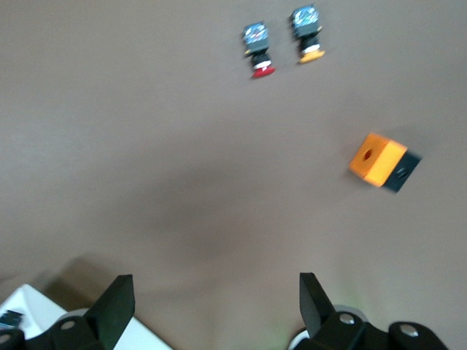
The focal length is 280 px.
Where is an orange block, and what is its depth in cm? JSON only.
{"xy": [377, 157], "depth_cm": 46.0}
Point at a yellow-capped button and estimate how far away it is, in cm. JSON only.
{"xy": [308, 33], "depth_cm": 43.7}
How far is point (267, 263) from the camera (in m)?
0.61
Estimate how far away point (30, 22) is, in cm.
46.2
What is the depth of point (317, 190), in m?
0.55
